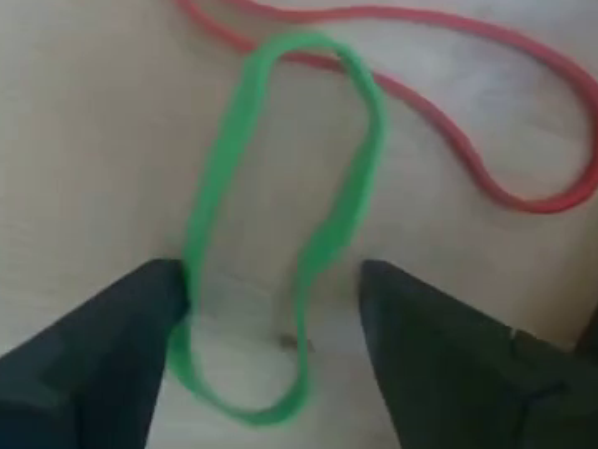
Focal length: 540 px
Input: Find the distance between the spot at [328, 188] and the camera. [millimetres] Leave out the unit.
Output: 102
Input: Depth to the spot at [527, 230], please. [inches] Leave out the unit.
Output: 4.5
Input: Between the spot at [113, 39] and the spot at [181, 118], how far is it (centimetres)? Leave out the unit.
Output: 1.7
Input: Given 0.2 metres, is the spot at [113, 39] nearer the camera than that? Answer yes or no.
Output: yes
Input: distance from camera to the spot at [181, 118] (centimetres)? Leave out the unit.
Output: 9.2
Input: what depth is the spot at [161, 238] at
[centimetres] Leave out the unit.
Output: 9.8
